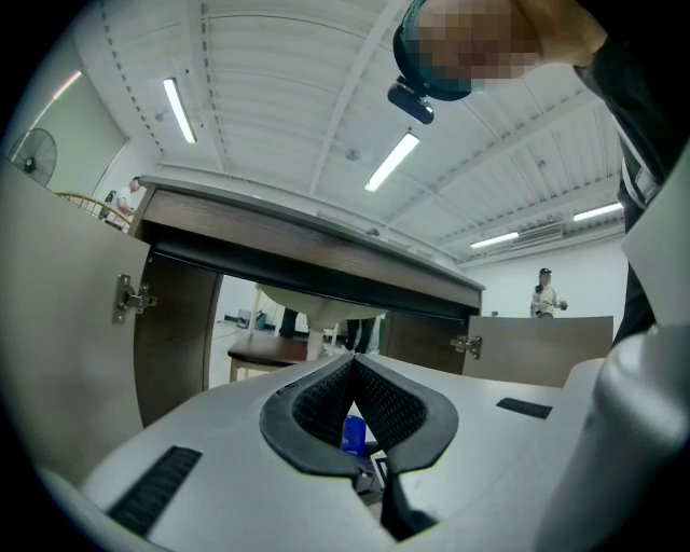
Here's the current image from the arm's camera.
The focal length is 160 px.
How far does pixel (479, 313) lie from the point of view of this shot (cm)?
Depth: 36.0 centimetres.
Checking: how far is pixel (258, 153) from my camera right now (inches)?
It's about 89.9 inches away.
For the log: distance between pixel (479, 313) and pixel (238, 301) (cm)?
Just about 303.1 centimetres.
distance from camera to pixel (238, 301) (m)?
2.427 metres, roughly.
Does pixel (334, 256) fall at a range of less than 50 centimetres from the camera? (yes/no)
Yes.
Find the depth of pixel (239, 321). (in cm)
It's 230.4 centimetres away.
